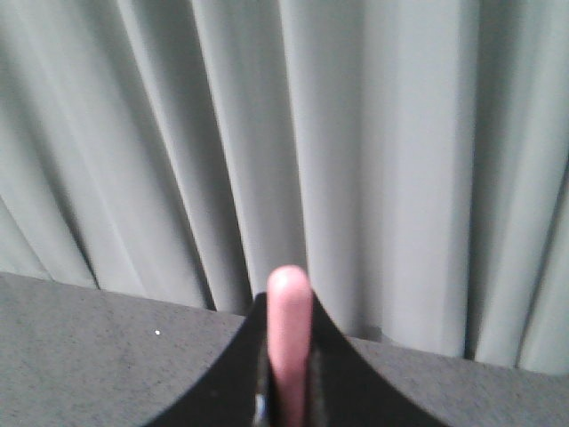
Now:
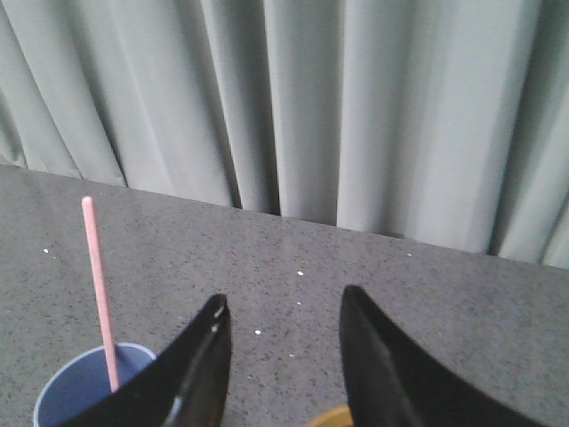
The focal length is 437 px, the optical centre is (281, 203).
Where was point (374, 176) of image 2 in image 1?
[347, 281]
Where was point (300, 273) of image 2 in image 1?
hidden
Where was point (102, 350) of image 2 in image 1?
out of view
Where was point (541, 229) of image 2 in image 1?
[514, 336]
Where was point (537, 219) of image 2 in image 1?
[509, 327]
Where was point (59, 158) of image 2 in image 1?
[28, 261]
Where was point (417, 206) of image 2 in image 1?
[391, 309]
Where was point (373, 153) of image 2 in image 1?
[344, 260]
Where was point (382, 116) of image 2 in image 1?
[349, 226]
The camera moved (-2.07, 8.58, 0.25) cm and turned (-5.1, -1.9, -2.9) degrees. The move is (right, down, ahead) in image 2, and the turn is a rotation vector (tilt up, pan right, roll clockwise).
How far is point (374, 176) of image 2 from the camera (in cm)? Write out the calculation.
Match in image 1: (347, 281)
Lens distortion: small
Without the rotation = (347, 281) rotated by (5.1, 1.9, 2.9) degrees = (358, 245)
Shift in y = 245 - 176 = 69 px
Pixels from centre = 245 - 203 = 42 px
Depth = (focal length * move down - pixels from centre * move ahead) / shift = (437 * 8.58 - 42 * 0.25) / 69 = (3749.46 - 10.5) / 69 = 3738.96 / 69 = 54.2 cm
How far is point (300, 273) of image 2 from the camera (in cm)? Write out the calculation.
Match in image 1: hidden, so can't triangulate
Depth: about 51.9 cm
